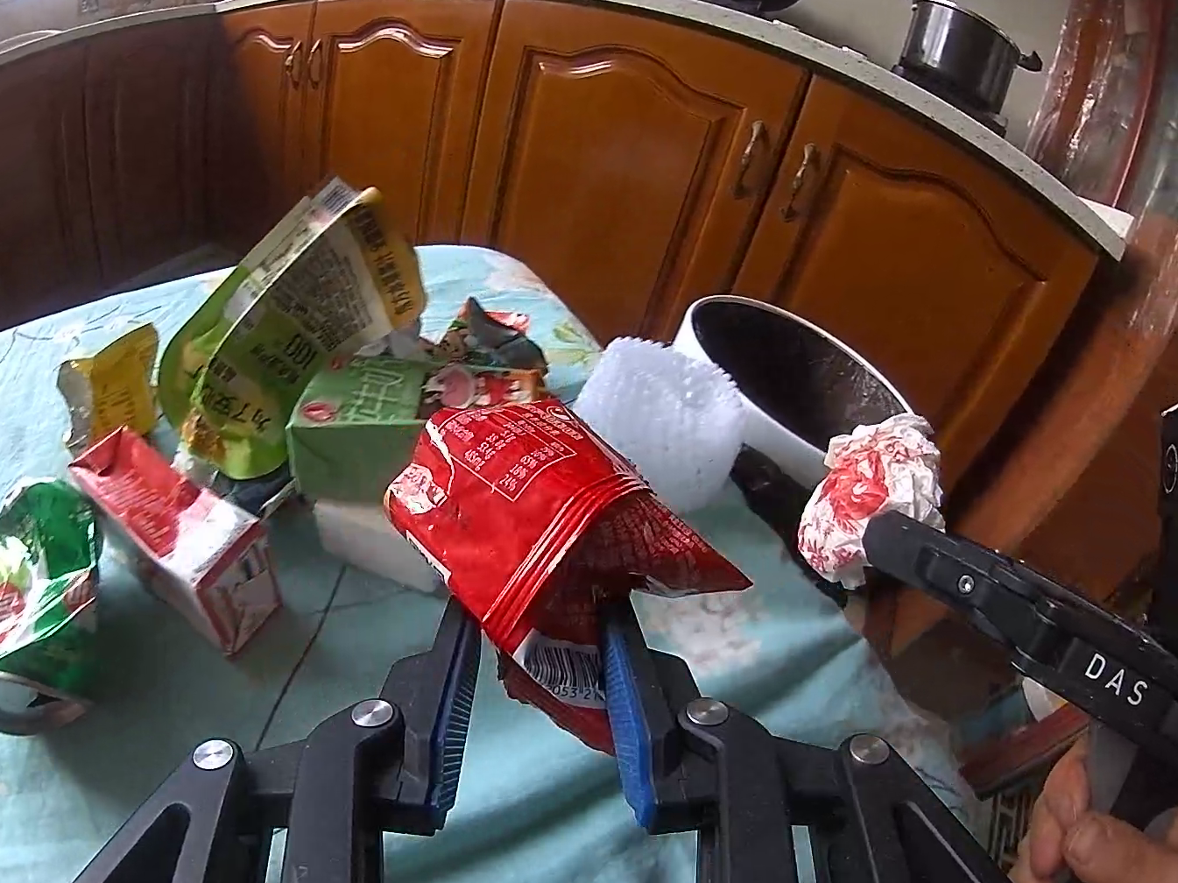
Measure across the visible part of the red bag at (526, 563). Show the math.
Real size: about 5.1 cm
Endpoints: (471, 618), (629, 462)
Size in pixels = sqrt((629 - 471)^2 + (618 - 462)^2) = 222 px
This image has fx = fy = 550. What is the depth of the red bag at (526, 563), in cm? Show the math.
Distance = focal length * real size / size in pixels = 550 * 5.1 / 222 = 12.6 cm
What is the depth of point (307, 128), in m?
0.937
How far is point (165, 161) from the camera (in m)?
1.035
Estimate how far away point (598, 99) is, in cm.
64.6
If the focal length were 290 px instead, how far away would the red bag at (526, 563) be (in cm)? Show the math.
Distance = focal length * real size / size in pixels = 290 * 5.1 / 222 = 6.7 cm
